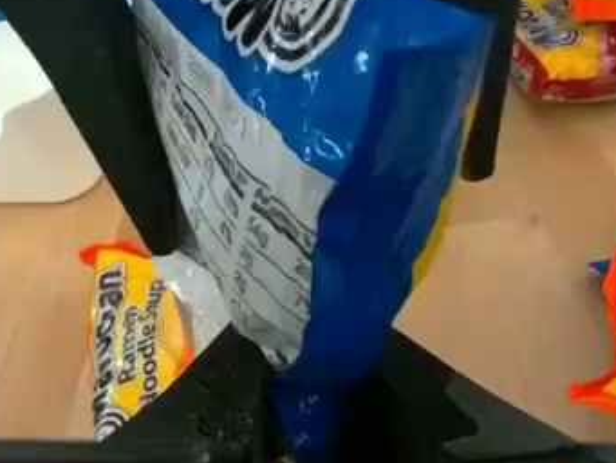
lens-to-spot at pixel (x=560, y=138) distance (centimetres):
35.1
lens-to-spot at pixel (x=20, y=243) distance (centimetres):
35.9
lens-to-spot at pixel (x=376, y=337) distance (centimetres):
7.5
